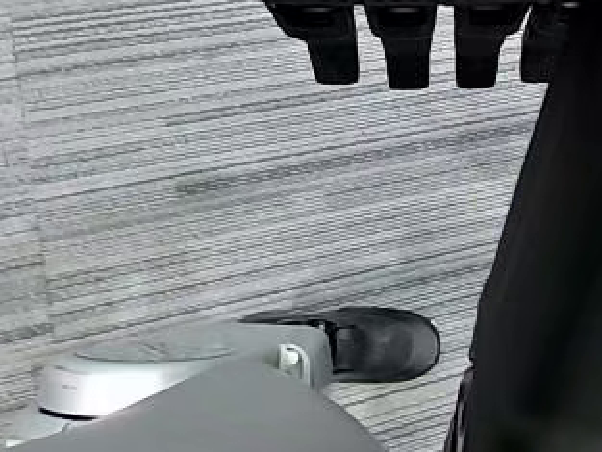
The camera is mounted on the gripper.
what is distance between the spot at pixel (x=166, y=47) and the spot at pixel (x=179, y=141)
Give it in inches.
about 4.0 inches
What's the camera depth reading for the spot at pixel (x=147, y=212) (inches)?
about 24.4 inches
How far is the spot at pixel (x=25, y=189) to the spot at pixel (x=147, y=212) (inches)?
about 4.5 inches
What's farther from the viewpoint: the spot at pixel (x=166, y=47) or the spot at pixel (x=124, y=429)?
the spot at pixel (x=166, y=47)
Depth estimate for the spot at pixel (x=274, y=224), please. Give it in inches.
about 23.7 inches
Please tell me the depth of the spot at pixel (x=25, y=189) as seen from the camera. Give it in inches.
about 25.0 inches
